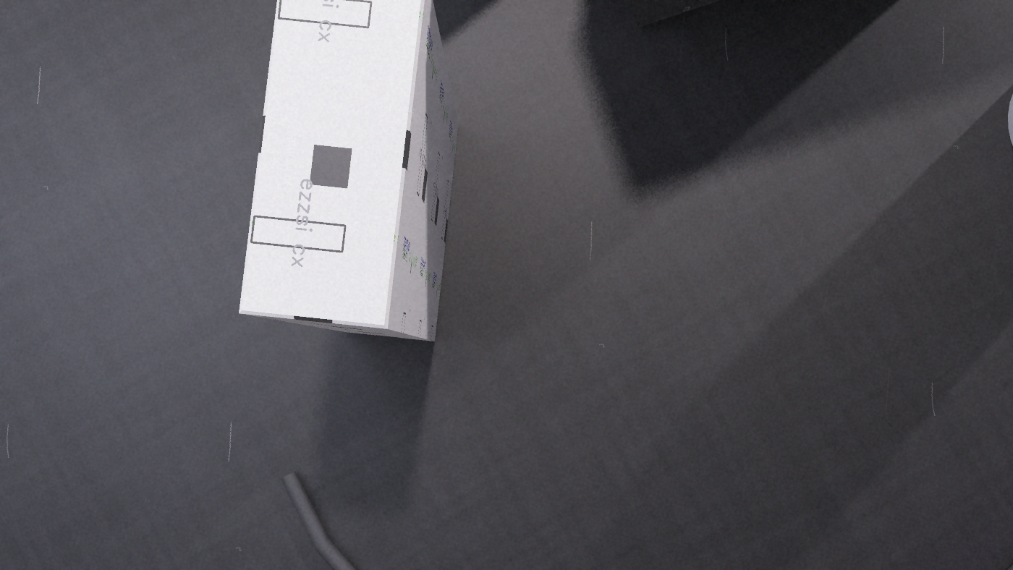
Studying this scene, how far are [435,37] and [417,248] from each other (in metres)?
0.06

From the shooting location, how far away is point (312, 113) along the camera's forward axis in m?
0.26

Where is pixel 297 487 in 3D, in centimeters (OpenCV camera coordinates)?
(-8.0, 7.8, 41.6)

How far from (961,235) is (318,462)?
10.55 inches

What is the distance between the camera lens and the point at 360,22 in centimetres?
26.2

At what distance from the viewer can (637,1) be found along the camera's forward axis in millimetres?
420

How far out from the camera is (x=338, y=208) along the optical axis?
0.26 metres

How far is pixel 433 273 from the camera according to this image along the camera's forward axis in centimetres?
38.3

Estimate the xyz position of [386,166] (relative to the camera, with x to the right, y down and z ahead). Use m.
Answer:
(-0.029, -0.028, 0.259)

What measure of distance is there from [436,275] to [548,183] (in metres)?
0.06

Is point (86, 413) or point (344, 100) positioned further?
point (86, 413)

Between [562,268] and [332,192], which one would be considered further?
[562,268]

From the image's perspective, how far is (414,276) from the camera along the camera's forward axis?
12.32 inches

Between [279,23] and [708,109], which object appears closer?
[279,23]

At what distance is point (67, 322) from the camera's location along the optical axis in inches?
16.78

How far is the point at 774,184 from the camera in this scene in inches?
16.92

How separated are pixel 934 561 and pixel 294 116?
0.31m

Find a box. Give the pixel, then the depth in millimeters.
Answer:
(353, 170), 259 millimeters
